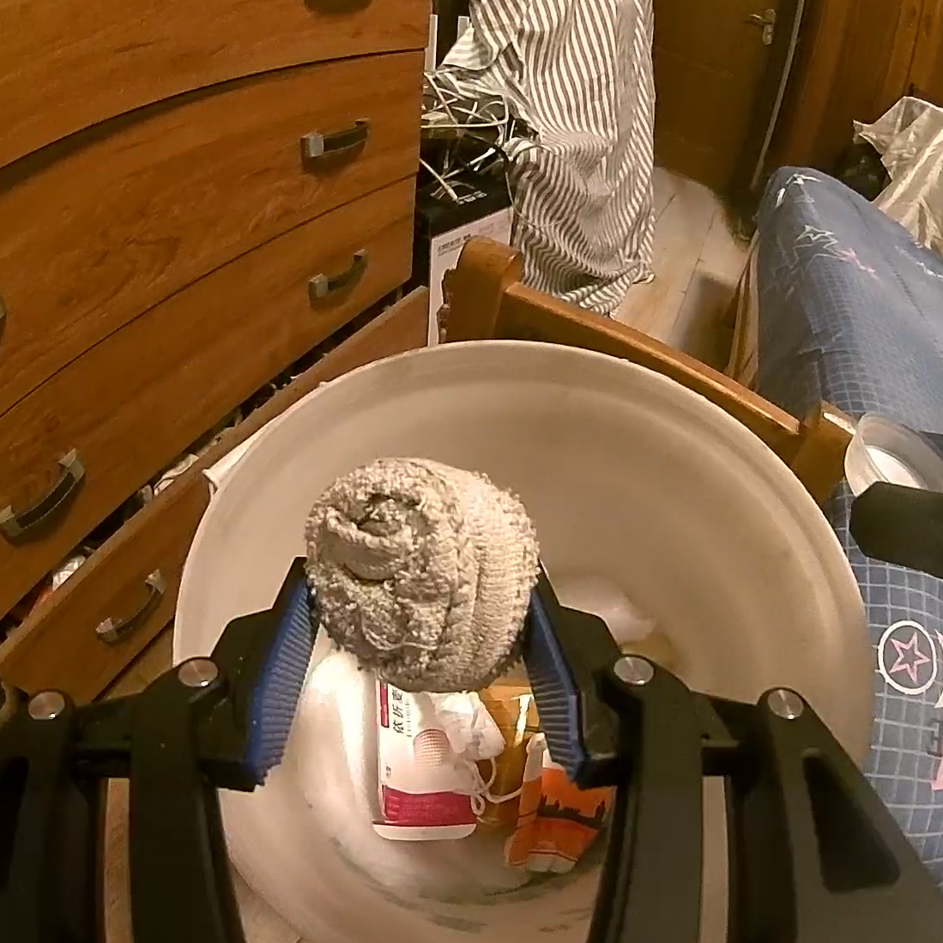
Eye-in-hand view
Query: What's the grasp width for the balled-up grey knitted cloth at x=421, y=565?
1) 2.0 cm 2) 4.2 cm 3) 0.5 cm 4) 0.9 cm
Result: 2
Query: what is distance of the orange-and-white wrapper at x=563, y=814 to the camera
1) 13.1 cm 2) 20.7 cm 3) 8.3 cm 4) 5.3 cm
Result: 2
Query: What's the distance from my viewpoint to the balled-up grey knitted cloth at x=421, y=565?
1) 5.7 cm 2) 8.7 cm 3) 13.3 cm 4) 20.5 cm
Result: 2
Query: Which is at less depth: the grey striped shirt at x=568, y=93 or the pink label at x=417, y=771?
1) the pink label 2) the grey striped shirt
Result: 1
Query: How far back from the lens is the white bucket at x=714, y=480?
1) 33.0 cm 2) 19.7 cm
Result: 2
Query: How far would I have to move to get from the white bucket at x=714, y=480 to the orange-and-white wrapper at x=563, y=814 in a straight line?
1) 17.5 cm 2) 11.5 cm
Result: 1
